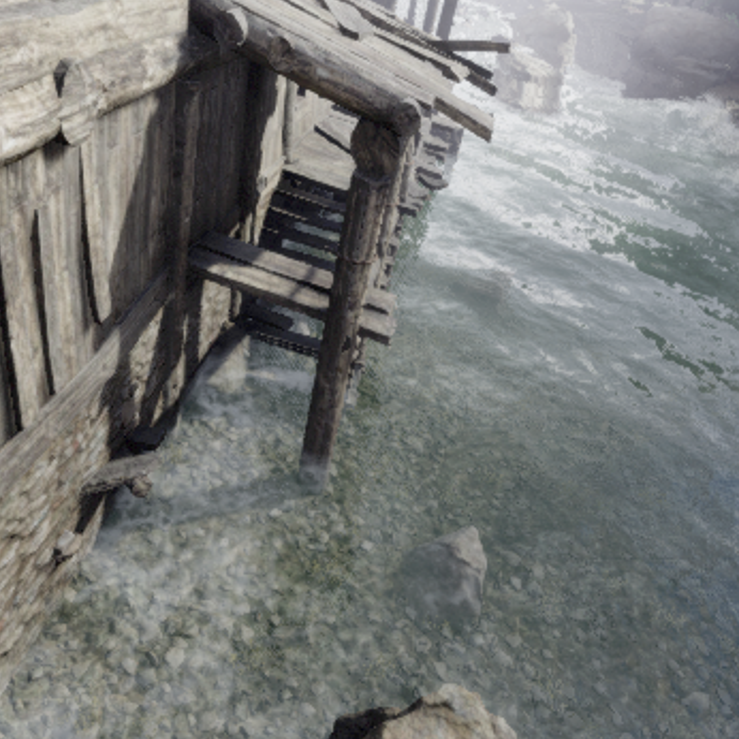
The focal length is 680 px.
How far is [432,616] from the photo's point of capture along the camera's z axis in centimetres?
833

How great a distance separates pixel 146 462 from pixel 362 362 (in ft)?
14.9

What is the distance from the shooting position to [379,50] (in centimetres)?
775

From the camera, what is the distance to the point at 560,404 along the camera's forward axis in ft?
42.6

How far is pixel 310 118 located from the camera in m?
14.1

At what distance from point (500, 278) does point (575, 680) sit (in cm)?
973

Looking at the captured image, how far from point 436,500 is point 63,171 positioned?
683 centimetres

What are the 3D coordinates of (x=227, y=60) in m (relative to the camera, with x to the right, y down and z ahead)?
(-1.63, -3.53, 7.86)

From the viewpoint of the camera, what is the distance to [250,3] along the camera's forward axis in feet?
22.9

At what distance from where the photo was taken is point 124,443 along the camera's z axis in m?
7.76

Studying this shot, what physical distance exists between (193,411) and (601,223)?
16.7 metres

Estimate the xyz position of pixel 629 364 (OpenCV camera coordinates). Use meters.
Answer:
(5.66, -0.11, 14.95)

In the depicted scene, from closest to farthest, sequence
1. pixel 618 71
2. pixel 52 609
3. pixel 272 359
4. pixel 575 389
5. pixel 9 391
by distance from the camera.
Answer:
pixel 9 391 → pixel 52 609 → pixel 272 359 → pixel 575 389 → pixel 618 71

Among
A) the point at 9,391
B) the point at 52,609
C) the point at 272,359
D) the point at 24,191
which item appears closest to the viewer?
the point at 24,191

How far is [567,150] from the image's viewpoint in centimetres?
2893

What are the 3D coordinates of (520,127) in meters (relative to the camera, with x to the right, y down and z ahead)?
(6.71, -10.79, 30.67)

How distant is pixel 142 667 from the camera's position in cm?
686

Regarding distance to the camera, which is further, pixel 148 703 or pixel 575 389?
pixel 575 389

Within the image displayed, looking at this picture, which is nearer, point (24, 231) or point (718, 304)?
point (24, 231)

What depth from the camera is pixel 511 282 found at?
1696cm

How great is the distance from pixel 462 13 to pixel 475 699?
63232mm

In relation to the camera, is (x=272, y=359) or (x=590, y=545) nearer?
(x=590, y=545)

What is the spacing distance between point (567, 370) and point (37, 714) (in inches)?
436
